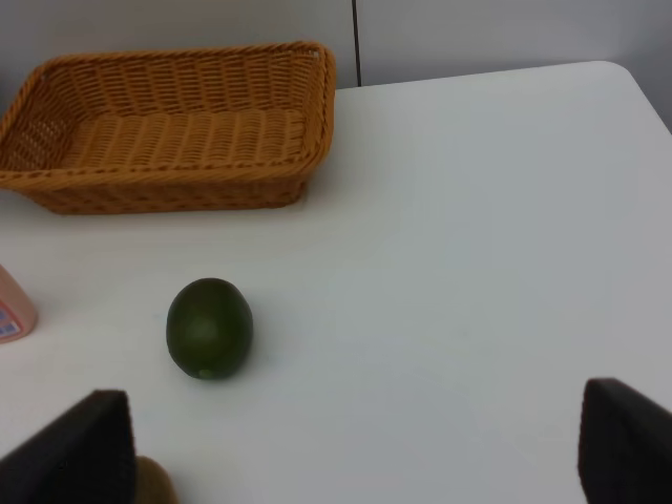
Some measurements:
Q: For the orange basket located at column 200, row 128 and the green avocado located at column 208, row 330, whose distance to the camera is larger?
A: Out of the orange basket located at column 200, row 128 and the green avocado located at column 208, row 330, the one further from the camera is the orange basket.
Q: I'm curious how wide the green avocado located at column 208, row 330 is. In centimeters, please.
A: To grasp the green avocado located at column 208, row 330, the gripper must open about 5.6 cm.
